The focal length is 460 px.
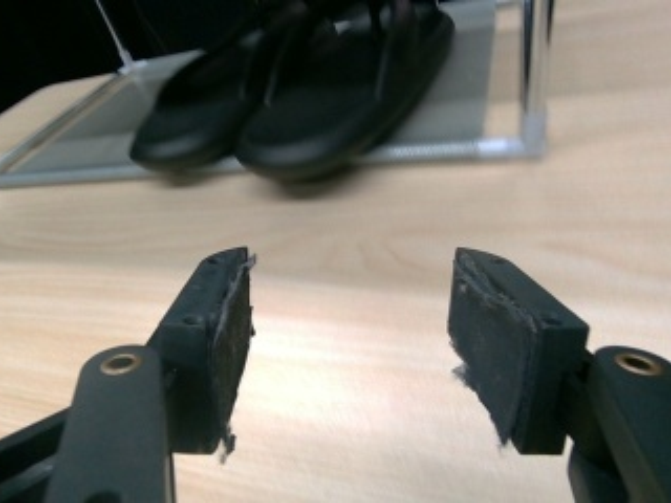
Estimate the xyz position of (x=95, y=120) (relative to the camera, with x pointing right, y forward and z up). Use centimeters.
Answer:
(-25.3, 46.6, 13.8)

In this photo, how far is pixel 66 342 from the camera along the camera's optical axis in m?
0.228

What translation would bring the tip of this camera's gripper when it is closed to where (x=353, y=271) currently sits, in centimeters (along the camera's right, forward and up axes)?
(0.5, 10.5, -0.3)

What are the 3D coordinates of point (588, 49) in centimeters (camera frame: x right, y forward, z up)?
(17.5, 32.4, 14.1)

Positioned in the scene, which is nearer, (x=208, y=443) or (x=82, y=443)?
(x=82, y=443)

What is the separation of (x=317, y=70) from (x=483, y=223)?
0.176 metres

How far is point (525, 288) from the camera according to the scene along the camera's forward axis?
0.082 meters

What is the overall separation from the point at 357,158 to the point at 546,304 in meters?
0.211

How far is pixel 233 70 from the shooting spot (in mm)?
366

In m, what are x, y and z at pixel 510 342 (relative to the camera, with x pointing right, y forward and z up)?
(0.029, 0.077, -0.015)

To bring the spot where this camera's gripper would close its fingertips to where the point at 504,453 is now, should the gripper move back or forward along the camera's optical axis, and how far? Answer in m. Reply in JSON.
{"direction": "forward", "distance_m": 0.031}

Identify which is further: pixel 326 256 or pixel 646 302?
pixel 326 256

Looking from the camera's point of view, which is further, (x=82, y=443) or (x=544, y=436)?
(x=544, y=436)

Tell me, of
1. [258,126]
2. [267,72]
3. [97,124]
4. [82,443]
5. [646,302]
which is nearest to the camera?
[82,443]

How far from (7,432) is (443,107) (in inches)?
11.81

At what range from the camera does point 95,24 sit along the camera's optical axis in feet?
4.940

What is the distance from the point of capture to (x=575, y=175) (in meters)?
0.231

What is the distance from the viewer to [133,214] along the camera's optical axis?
1.006ft

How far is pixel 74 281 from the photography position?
10.42 inches

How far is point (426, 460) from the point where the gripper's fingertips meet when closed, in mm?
75

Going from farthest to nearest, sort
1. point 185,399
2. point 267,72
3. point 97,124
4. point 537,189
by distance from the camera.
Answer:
point 97,124 → point 267,72 → point 537,189 → point 185,399

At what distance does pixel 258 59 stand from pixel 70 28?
1.536 m

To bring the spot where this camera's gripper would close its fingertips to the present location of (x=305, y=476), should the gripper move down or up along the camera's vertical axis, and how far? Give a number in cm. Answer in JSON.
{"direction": "down", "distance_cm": 6.9}

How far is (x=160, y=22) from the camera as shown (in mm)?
1556

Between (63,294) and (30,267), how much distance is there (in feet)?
0.178

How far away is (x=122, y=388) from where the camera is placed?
0.060 meters

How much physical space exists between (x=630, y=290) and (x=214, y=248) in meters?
0.198
